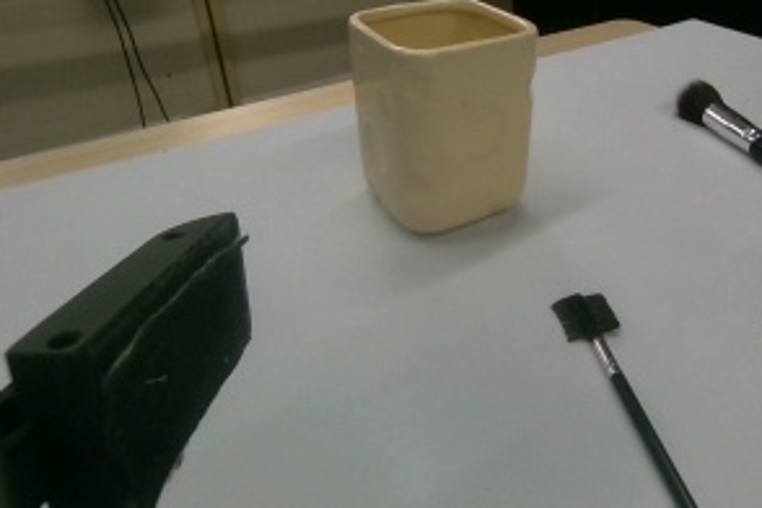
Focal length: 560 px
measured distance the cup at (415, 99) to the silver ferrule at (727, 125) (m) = 0.261
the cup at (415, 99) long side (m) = 0.133
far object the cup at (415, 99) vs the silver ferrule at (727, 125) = silver ferrule
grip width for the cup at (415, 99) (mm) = 93
